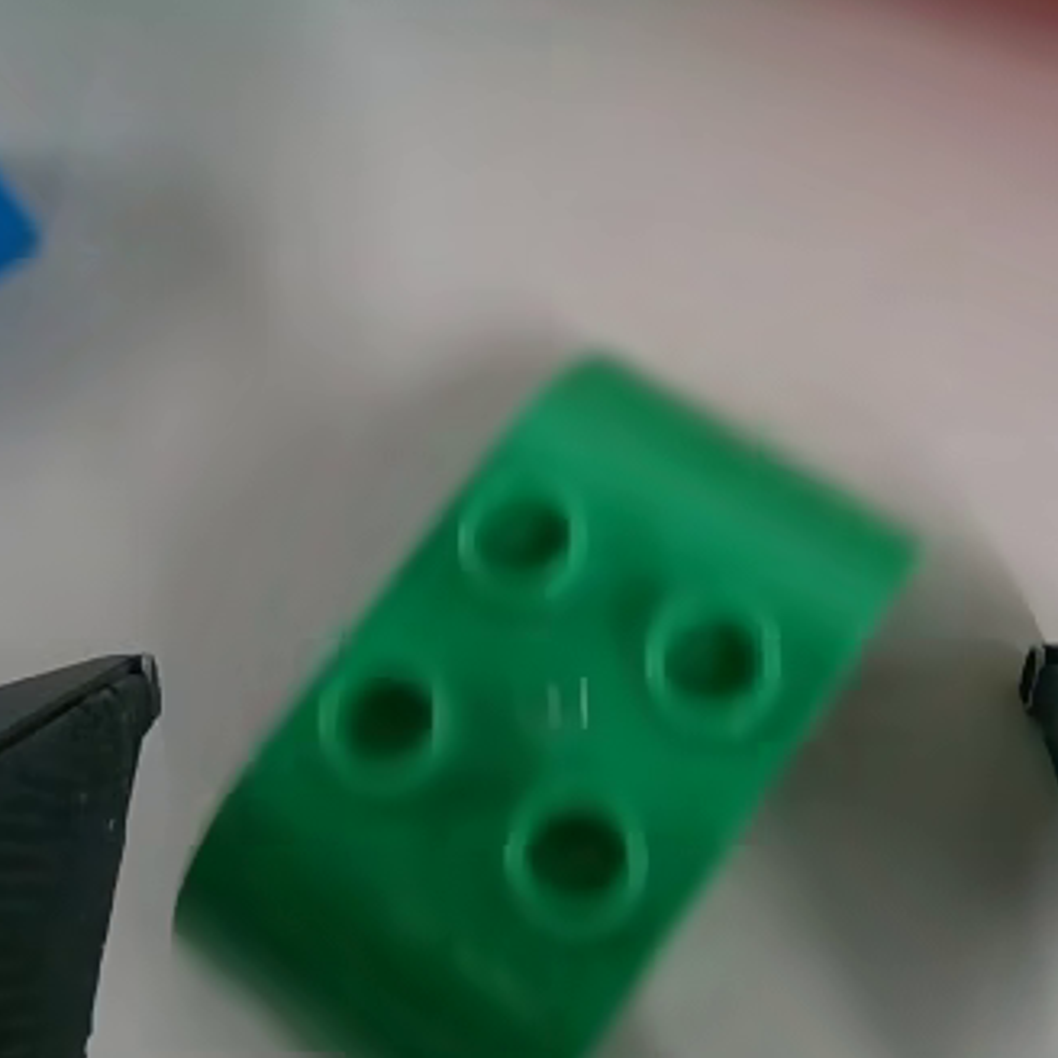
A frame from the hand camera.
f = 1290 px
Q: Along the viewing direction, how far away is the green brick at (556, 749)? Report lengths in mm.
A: 92 mm
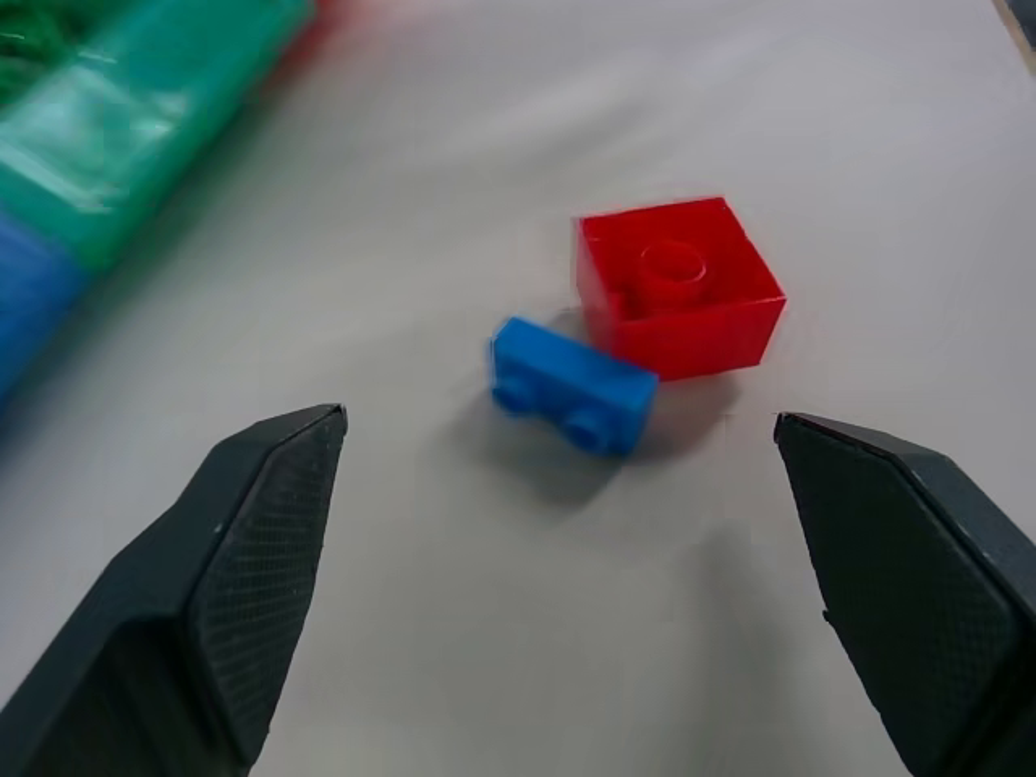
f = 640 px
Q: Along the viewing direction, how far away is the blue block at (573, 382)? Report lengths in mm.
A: 119 mm
